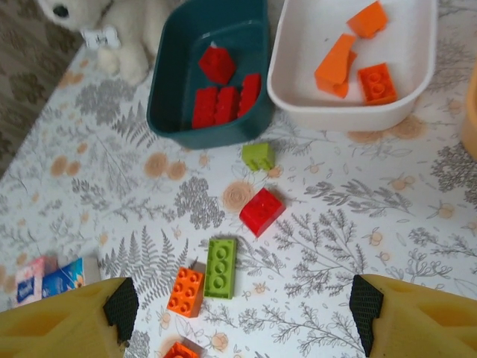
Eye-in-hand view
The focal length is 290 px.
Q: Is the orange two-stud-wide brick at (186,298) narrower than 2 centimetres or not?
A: no
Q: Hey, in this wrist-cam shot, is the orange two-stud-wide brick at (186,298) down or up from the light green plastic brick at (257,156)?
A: down
